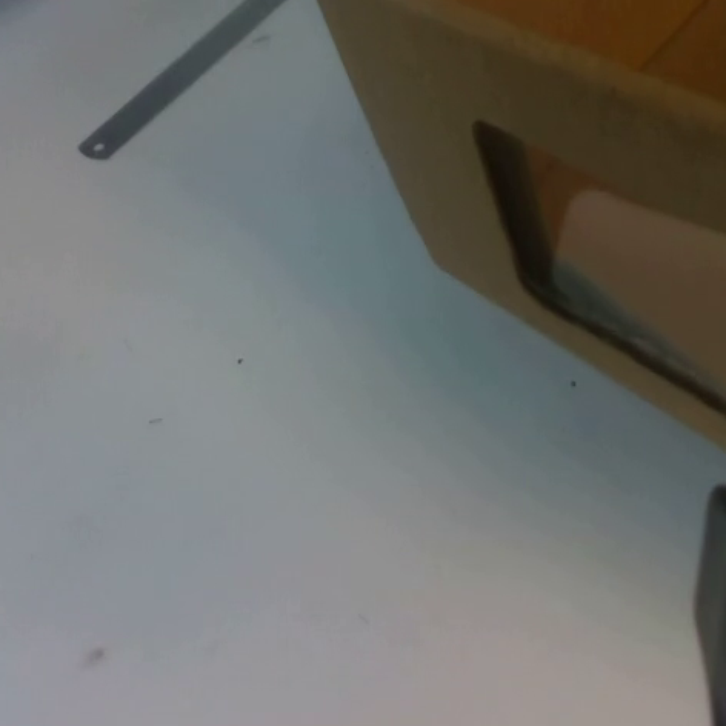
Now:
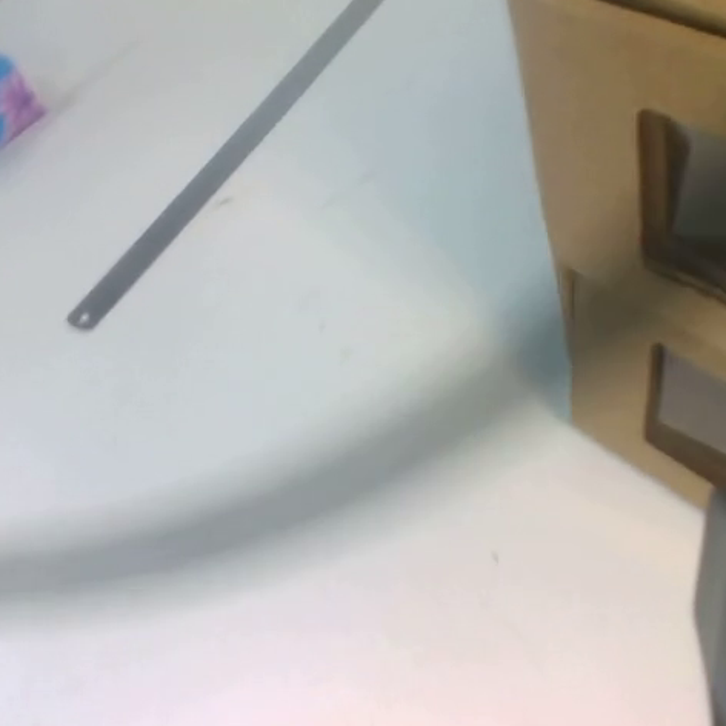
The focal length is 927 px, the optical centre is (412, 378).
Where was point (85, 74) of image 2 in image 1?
out of view
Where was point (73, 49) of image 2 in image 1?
out of view
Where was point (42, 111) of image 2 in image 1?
out of view
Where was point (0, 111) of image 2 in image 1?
out of view
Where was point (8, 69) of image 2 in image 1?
out of view
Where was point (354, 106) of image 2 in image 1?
out of view
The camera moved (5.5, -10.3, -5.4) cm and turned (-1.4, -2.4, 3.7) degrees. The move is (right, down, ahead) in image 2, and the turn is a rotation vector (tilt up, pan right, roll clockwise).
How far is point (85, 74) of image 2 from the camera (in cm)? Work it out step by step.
In image 1: out of view, so can't triangulate
Depth ~ 89.4 cm
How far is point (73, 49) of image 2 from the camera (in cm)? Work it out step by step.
In image 1: out of view, so can't triangulate
Depth ~ 92.6 cm
